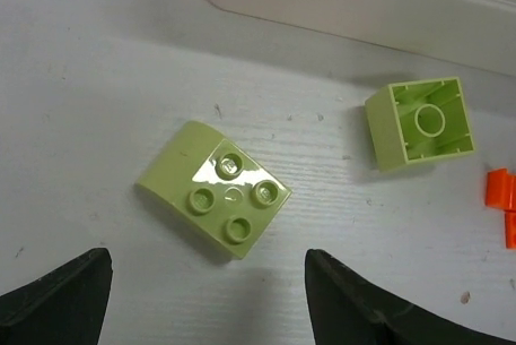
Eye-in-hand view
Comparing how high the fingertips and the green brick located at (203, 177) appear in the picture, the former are lower.
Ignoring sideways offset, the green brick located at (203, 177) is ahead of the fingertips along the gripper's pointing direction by 2.4 centimetres.
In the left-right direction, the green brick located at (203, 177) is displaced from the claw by 0.3 centimetres to the left.
